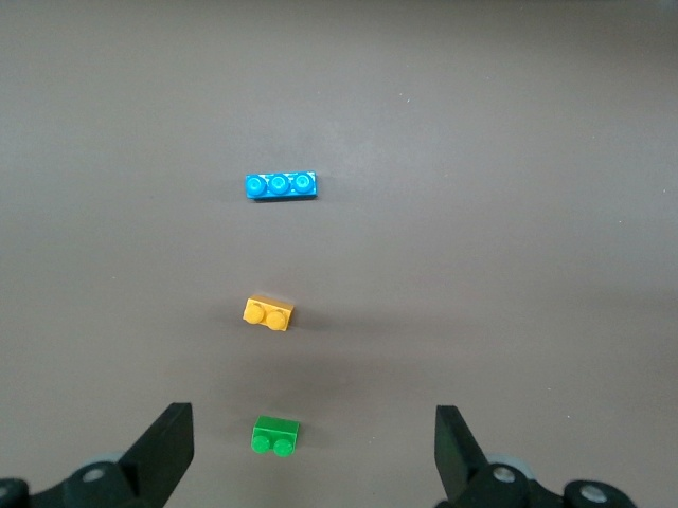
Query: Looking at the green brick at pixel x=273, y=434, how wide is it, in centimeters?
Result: 6.2
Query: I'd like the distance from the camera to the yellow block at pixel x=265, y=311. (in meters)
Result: 0.566
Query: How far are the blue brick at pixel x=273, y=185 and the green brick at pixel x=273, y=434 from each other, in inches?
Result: 13.8
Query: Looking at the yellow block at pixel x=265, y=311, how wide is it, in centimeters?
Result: 4.0
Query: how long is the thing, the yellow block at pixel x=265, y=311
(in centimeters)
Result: 6.1
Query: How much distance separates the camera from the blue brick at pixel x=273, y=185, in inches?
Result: 21.4
